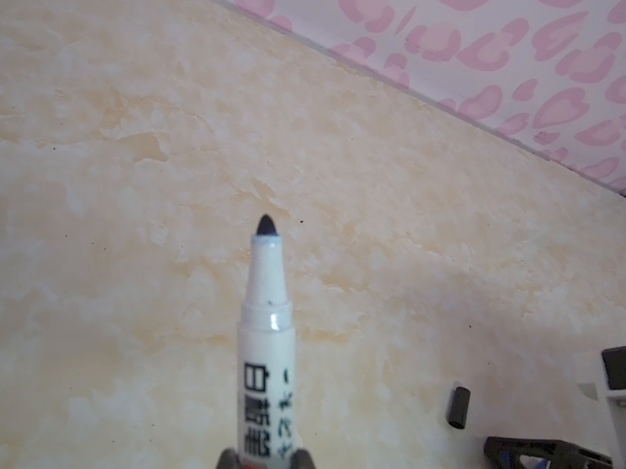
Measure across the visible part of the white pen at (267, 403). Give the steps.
Physical size: about 1.2 cm
Opposite edges: (238, 403), (292, 404)
Size in the image = sqrt((292 - 238)^2 + (404 - 403)^2) = 54 px
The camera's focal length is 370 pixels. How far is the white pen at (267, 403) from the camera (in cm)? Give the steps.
Depth = focal length * physical size / size in the image = 370 * 1.2 / 54 = 8.2 cm
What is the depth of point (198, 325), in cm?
29.0
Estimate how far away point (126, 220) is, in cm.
29.8
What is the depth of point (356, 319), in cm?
35.0
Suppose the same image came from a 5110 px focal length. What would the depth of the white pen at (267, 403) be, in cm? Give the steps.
Depth = focal length * physical size / size in the image = 5110 * 1.2 / 54 = 113.6 cm
